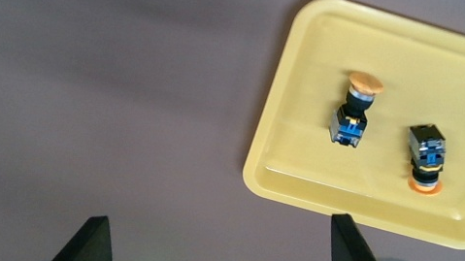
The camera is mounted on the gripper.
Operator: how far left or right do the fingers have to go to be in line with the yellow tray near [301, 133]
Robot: Close to 0.082 m to the right.
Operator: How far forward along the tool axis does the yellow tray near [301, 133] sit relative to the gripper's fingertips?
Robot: Around 0.297 m to go.
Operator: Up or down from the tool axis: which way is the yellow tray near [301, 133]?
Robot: Shift down.
